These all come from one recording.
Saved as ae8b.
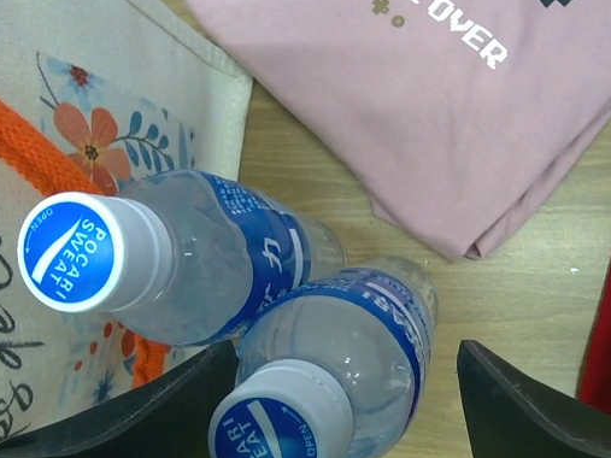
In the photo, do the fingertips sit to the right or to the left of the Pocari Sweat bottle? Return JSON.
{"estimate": "right"}
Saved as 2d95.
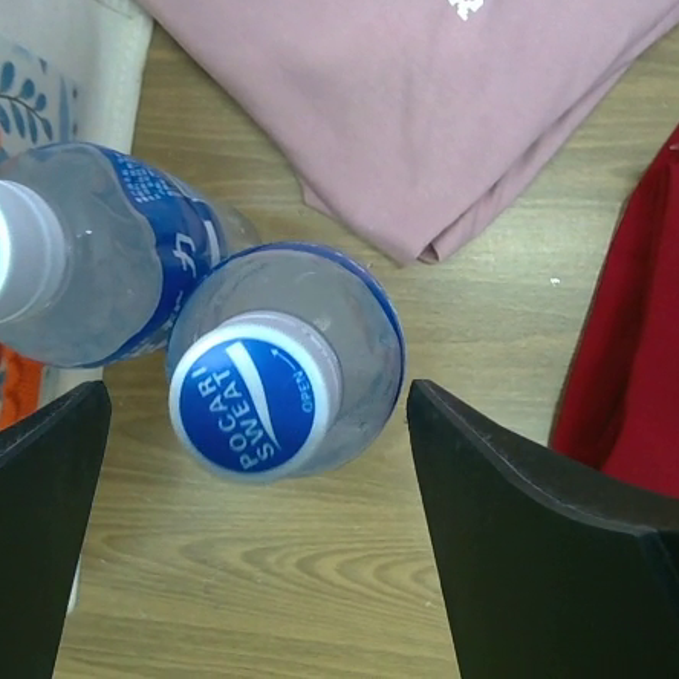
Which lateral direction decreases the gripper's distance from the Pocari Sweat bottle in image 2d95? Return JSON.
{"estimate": "left"}
